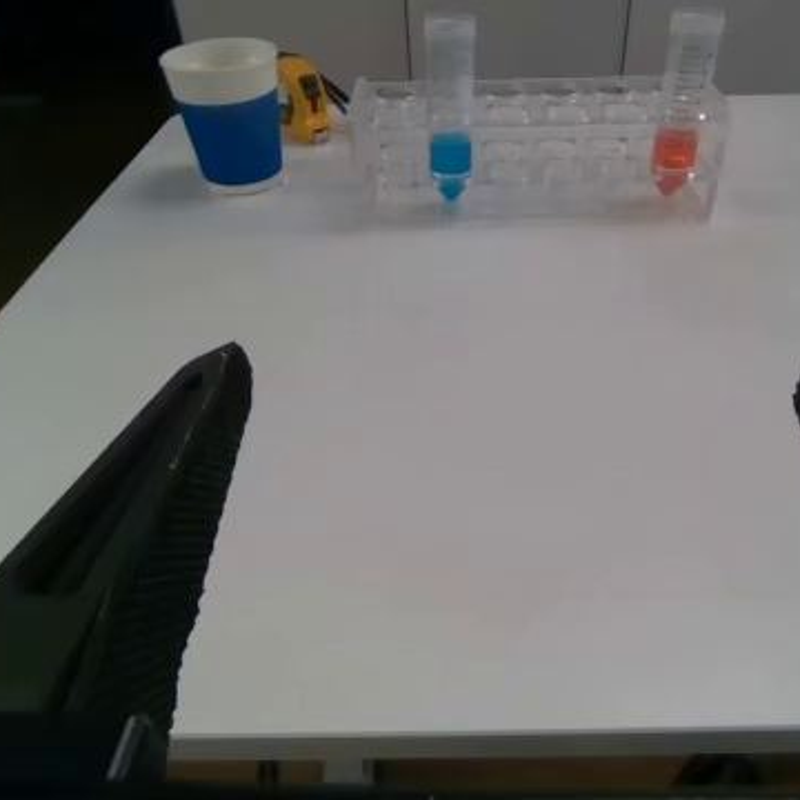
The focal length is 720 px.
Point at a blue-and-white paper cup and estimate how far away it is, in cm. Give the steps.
Pixel: (218, 110)
Edges: (183, 117), (279, 113)
Size in the image = √((279 - 183)² + (117 - 113)²) = 96 px
Actual size ≈ 6.4 cm
Distance = focal length · actual size / size in the image = 720 · 6.4 / 96 = 48.0 cm
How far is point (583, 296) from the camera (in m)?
0.411
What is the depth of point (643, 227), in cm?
47.2
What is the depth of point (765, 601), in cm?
25.7
